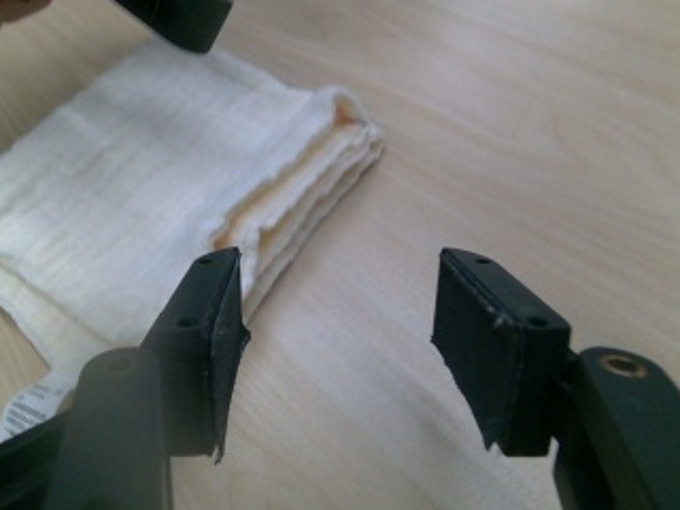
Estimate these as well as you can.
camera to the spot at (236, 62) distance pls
242 millimetres.
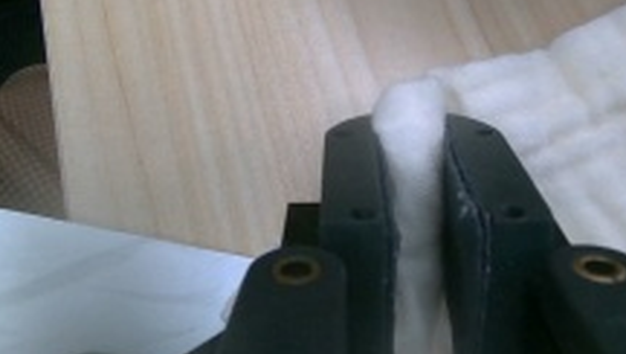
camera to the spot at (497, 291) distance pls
73 millimetres.
